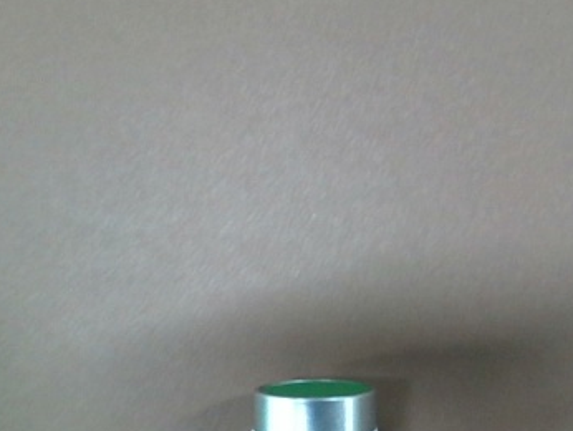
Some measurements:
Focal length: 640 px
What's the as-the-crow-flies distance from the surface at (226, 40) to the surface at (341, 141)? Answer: 1.5 inches.
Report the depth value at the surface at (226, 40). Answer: 6.5 inches.
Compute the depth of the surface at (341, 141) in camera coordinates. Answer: 6.3 inches.
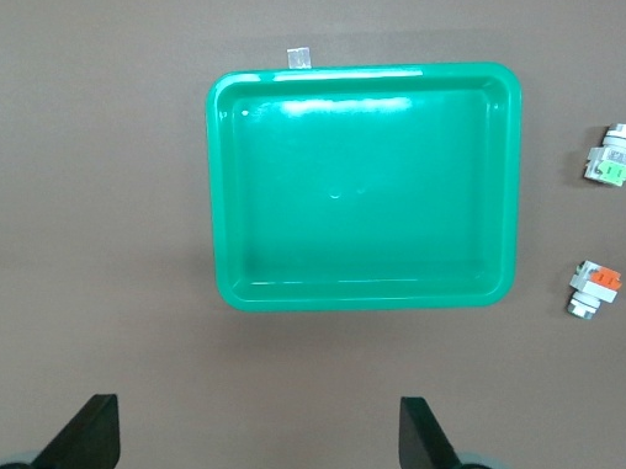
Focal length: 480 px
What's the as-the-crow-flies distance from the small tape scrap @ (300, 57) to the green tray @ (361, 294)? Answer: 10.8 inches.
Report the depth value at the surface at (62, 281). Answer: 22.3 inches.
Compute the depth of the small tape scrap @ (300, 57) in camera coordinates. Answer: 20.3 inches.
